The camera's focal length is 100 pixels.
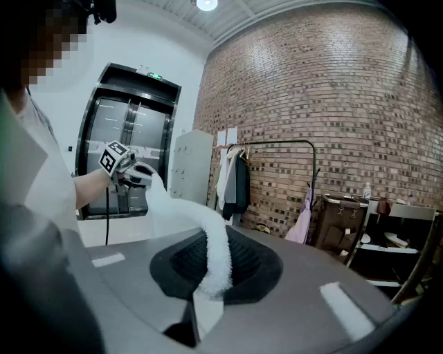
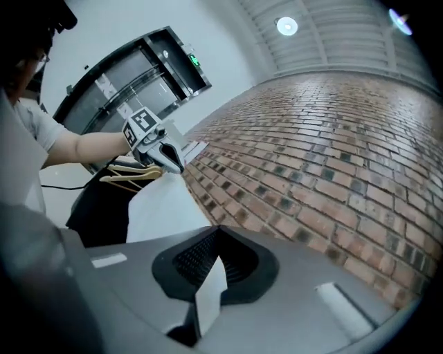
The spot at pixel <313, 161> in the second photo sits 0.34 meters from the camera.
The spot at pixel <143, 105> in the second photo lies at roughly 1.70 meters from the camera.
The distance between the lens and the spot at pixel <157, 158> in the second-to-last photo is 2.34 meters.
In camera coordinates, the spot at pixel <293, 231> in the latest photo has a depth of 0.25 meters.
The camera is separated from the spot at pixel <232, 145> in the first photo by 1.43 meters.
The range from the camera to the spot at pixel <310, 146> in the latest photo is 0.39 meters.
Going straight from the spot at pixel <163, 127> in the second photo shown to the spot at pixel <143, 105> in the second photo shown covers 2.51 meters.
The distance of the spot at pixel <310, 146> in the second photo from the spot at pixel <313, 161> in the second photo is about 0.10 meters.
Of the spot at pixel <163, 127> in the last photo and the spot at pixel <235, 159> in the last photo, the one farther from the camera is the spot at pixel <235, 159> in the last photo.
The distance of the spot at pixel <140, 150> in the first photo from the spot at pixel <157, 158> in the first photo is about 0.44 meters.
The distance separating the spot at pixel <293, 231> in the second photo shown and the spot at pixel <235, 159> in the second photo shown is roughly 0.46 meters.
